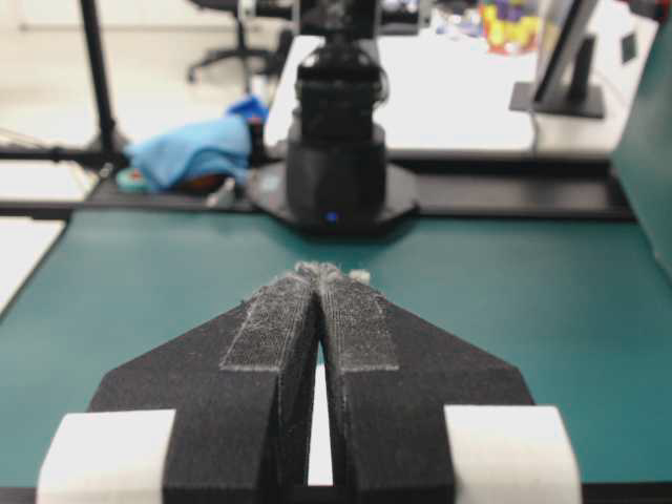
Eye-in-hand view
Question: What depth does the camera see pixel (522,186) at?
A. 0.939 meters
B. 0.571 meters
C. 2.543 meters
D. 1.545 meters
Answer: A

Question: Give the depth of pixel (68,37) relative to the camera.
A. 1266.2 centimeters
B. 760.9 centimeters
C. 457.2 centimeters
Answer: C

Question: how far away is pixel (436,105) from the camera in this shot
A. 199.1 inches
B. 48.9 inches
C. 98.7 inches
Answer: B

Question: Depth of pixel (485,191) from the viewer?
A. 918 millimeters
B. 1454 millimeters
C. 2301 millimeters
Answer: A

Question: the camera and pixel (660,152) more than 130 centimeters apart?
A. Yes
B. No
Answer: B

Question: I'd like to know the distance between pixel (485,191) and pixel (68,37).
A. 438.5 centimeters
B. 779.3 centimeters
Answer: A

